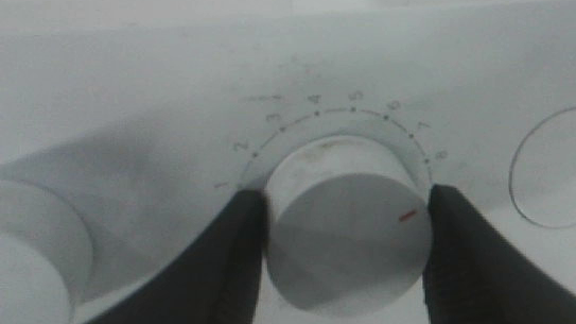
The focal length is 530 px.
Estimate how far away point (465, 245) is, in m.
0.09
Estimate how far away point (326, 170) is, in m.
0.11
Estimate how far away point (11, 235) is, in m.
0.10
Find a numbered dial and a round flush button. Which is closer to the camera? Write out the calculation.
Numbered dial: at (341, 266), depth ≈ 11.1 cm
Round flush button: at (568, 165), depth ≈ 13.9 cm
Comparison: 11.1 < 13.9
Closer: numbered dial
